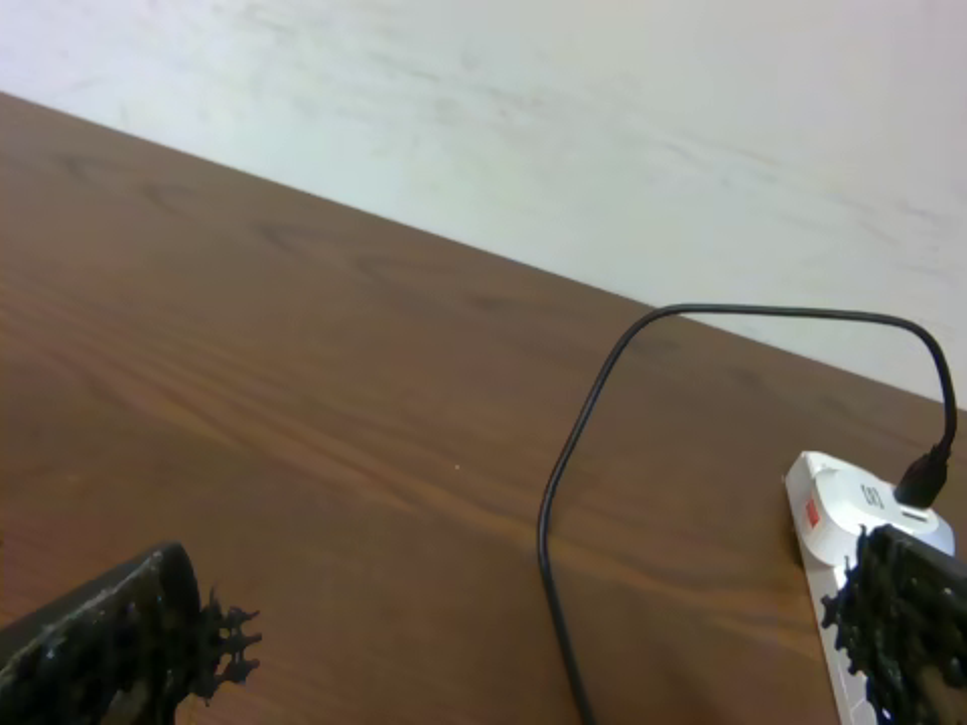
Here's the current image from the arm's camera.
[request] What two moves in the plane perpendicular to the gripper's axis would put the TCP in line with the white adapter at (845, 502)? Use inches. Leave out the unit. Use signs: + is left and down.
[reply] (-6.5, 5.2)
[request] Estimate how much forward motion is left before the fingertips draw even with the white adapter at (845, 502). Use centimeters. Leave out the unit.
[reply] 19.8
